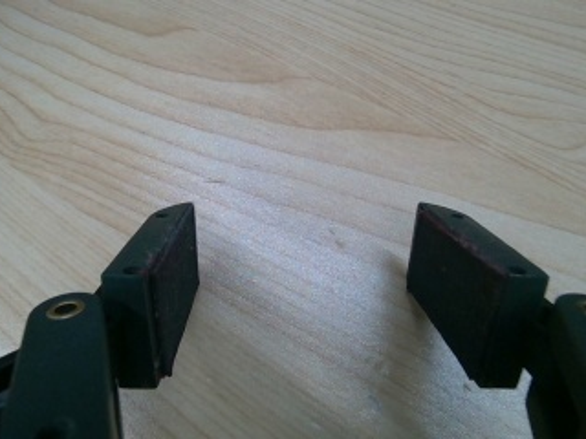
### Looking at this photo, is point column 403, row 127 farther from the camera than point column 557, row 337?
yes

### Looking at this photo, is point column 249, row 72 farther from the camera than point column 317, row 322?
yes

### Looking at this photo, is point column 396, row 406 farther from the camera than point column 497, row 92?
no

### What is the distance between the camera and point column 246, row 105?
14.2 cm

### Estimate the real-world distance between point column 557, row 337 and point column 246, row 105.
11.4 cm

### dist point column 497, row 92 to point column 403, row 127?
4.1 cm

